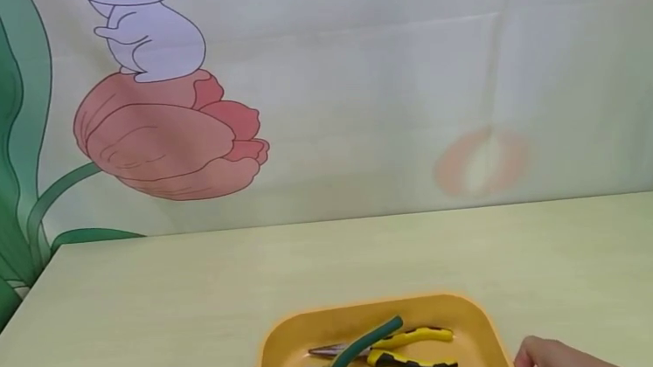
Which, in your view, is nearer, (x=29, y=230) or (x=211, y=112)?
(x=211, y=112)

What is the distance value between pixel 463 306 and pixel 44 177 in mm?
575

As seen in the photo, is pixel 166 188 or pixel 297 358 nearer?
pixel 297 358

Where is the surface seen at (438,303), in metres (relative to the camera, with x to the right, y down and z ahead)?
(0.125, 0.148, 0.531)

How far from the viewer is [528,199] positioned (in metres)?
0.732

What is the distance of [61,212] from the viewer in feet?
2.346

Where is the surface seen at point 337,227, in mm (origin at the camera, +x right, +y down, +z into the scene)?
(19, 81, 792)

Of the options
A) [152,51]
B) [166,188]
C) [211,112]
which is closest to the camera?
[152,51]

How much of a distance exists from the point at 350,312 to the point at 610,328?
29.9 centimetres

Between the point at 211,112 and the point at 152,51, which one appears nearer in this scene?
the point at 152,51

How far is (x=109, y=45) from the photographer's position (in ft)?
1.674

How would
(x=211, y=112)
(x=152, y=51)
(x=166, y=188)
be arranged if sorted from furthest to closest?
(x=166, y=188) → (x=211, y=112) → (x=152, y=51)

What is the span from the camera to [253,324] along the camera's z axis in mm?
638

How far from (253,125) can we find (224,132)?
40 millimetres

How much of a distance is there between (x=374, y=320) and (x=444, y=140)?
272 mm

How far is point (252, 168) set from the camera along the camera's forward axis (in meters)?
0.649

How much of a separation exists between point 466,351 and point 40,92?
582 mm

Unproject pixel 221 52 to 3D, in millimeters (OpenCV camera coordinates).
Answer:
(-119, -165, 523)

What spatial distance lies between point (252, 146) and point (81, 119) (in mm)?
207

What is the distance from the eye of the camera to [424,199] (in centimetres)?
70.8

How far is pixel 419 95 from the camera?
22.68 inches

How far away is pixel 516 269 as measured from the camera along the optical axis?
0.642 meters

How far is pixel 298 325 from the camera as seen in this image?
1.742 feet
